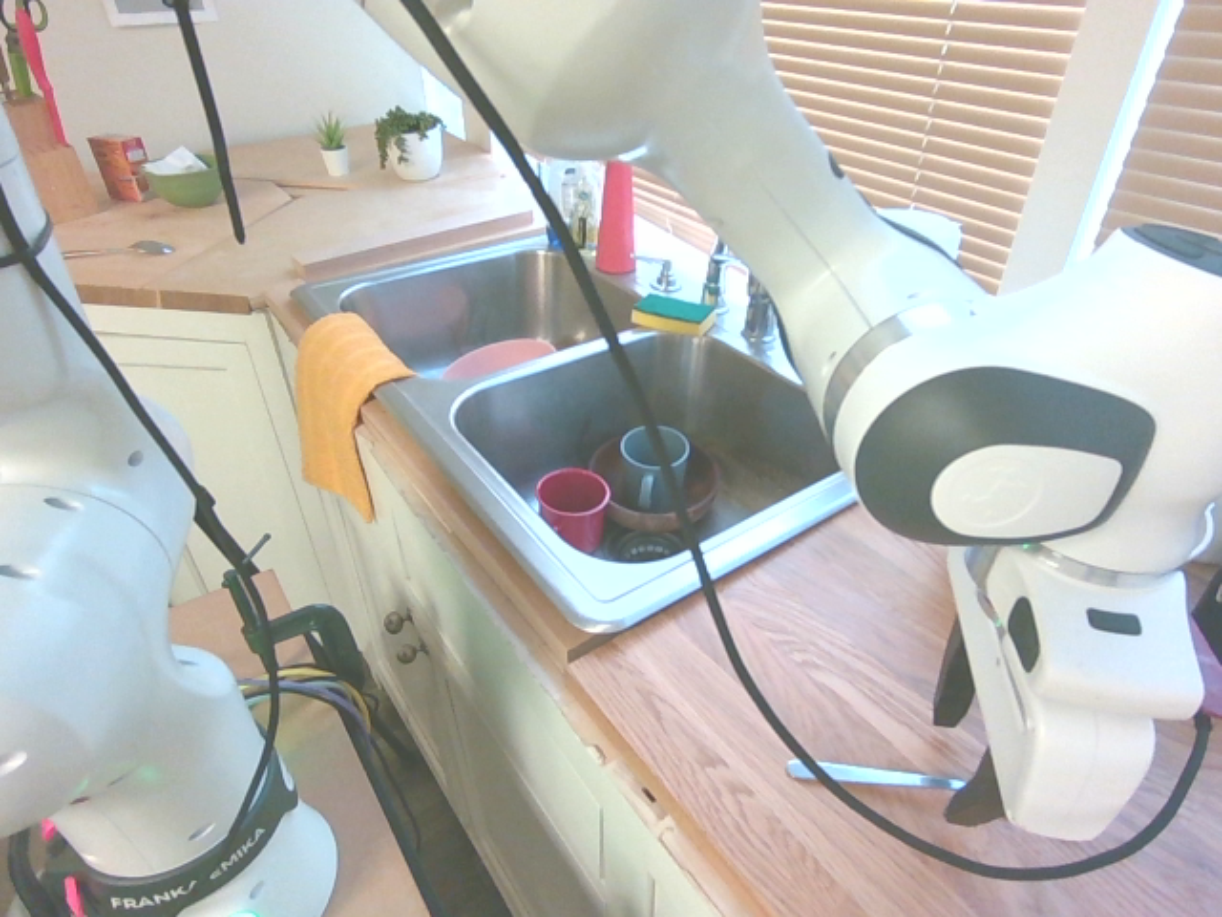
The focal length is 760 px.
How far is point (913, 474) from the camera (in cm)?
28.8
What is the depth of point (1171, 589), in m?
0.337
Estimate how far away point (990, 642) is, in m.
0.413
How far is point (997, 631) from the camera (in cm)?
40.7
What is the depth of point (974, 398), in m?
0.274
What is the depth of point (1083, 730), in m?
0.323
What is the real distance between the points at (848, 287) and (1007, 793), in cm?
25.2
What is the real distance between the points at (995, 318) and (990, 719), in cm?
22.3
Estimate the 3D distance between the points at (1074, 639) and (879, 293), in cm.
17.0
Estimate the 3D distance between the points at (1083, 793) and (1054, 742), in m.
0.030
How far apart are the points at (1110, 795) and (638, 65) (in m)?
0.351
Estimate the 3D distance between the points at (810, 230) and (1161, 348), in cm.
15.0
